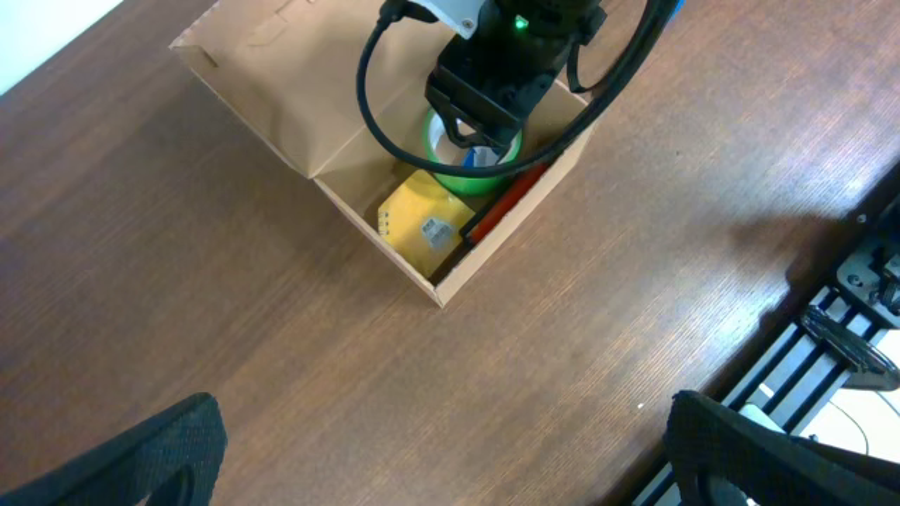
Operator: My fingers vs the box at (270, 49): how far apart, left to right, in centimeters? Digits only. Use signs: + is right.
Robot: -15.1
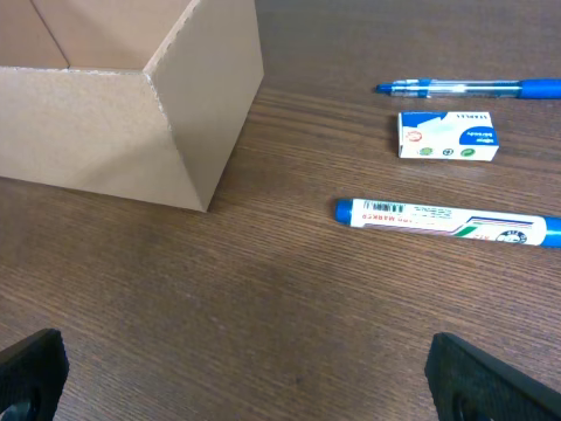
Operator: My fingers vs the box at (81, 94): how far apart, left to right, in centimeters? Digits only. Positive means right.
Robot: -7.5
